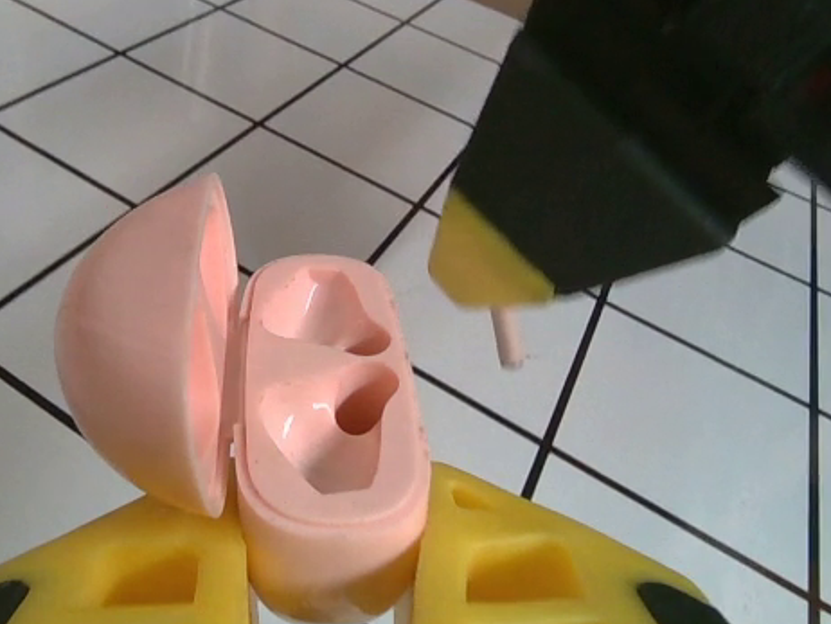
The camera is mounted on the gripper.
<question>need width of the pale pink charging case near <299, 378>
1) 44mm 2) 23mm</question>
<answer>1</answer>
